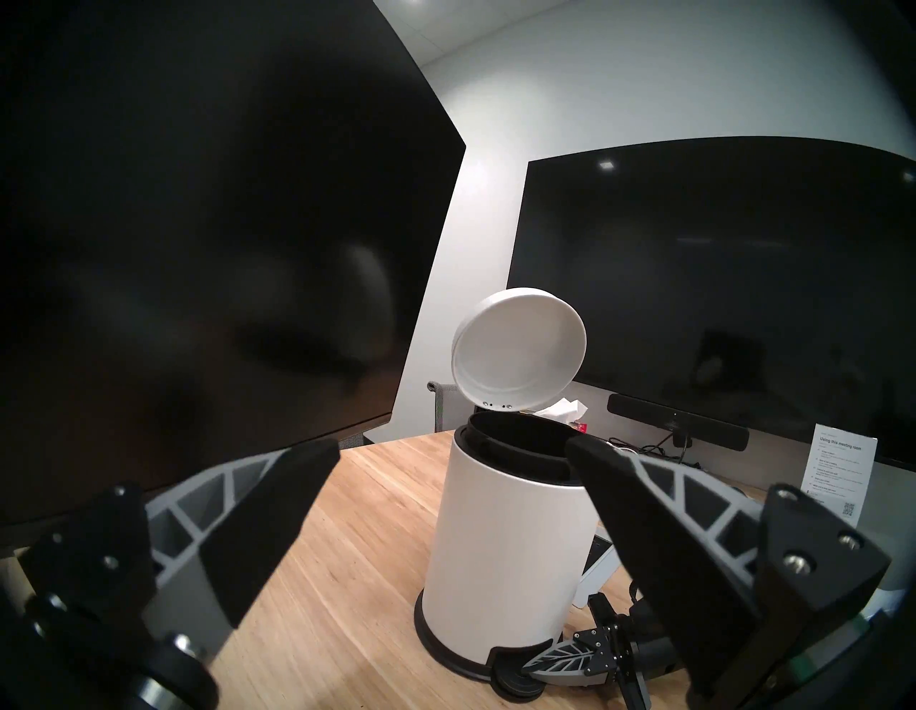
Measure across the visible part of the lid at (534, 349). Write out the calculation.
Real size ~ 17.4 cm
Endpoints: (452, 349), (585, 349)
Apparent size = 585 - 452 = 133 px
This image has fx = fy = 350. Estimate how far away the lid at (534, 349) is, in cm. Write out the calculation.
Distance = focal length * real size / apparent size = 350 * 17.4 / 133 = 45.8 cm
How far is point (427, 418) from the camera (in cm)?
209.0
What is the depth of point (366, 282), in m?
0.308
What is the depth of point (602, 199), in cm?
130.7
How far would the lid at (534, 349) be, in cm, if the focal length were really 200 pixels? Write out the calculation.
Distance = focal length * real size / apparent size = 200 * 17.4 / 133 = 26.2 cm
